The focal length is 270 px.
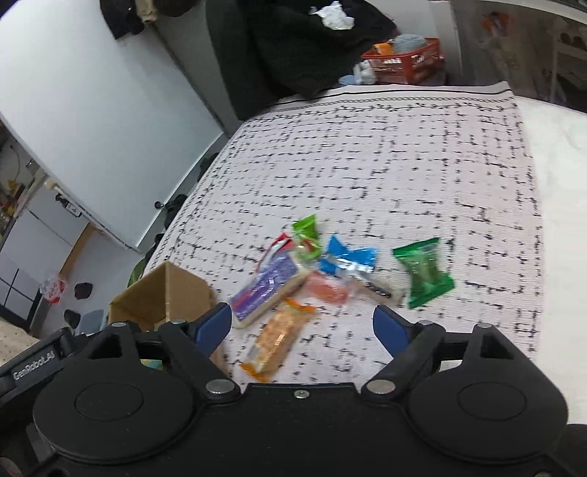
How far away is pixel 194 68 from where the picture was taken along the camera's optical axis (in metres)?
1.257

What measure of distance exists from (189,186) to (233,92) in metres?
1.049

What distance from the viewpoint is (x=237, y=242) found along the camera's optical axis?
0.435 m

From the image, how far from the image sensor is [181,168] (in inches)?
58.22

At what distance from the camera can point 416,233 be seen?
30.3 cm

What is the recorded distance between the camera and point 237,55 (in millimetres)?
509

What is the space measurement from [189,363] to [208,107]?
1.788 metres

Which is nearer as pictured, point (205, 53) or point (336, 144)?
point (336, 144)

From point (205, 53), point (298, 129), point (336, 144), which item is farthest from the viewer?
point (205, 53)

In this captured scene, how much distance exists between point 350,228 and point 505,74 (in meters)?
0.714

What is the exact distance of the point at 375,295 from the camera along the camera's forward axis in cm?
27.2

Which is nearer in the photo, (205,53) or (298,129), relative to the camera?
(298,129)

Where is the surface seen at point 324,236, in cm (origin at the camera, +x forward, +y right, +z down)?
(36.7, 3.1, -0.6)

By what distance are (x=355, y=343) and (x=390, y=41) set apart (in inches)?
27.01

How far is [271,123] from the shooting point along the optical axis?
59.1cm

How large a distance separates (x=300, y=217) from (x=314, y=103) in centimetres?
31.9

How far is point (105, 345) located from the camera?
68 millimetres

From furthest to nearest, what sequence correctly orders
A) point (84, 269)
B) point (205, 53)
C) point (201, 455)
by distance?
point (84, 269) → point (205, 53) → point (201, 455)

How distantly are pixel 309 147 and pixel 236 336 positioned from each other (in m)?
0.347

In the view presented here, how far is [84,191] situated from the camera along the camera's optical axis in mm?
1023

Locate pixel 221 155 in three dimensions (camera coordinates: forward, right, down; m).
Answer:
(0.615, -0.191, -0.205)

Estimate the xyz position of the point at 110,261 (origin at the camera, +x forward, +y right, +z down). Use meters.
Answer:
(1.526, -1.294, 0.137)

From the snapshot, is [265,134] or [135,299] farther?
[265,134]
